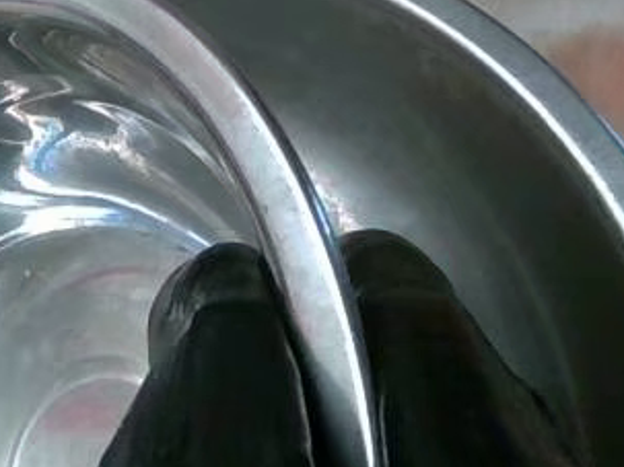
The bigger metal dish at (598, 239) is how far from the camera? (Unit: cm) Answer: I'd say 10.2 centimetres.
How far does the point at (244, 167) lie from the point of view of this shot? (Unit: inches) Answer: About 3.0 inches from the camera.
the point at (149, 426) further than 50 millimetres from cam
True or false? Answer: true
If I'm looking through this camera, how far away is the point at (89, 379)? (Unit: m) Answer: About 0.141 metres.
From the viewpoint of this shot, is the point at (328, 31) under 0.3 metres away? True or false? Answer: true
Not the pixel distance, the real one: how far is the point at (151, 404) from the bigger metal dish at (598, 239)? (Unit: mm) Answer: 61 millimetres or so.
